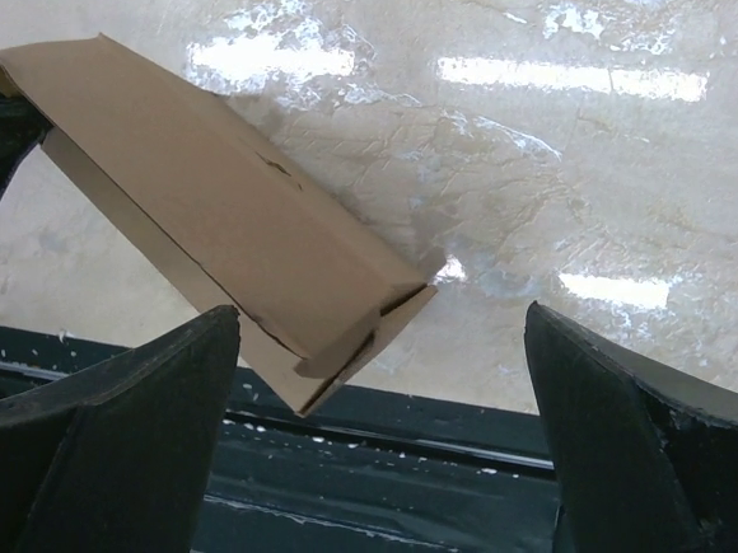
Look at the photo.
The straight-line distance between the gripper tips and the box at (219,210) is 7.9cm.
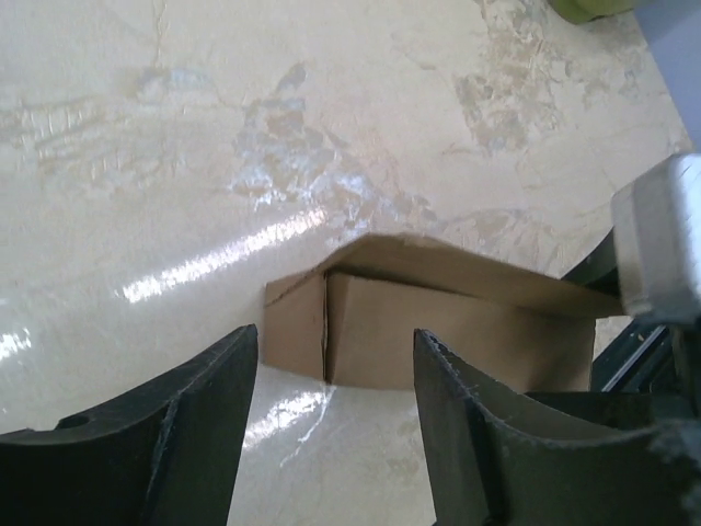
The straight-line distance between the gripper tips and the paper box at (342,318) is 3.5cm.
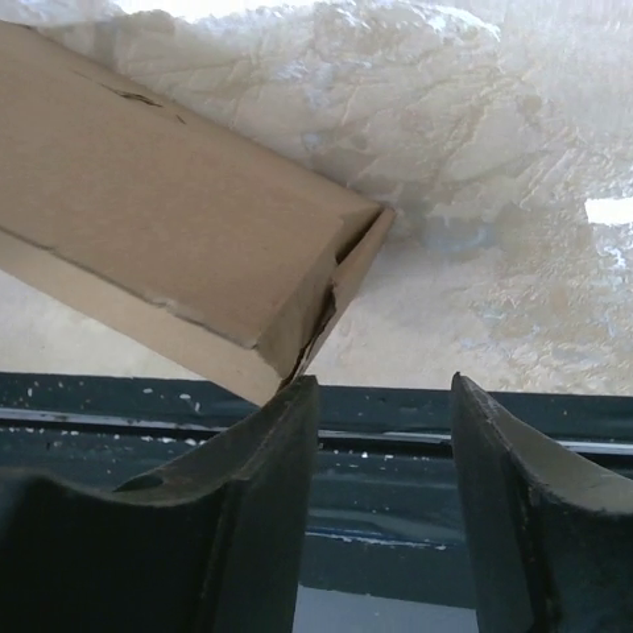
The straight-line distance between the gripper tips and the box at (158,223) is 7.6cm.
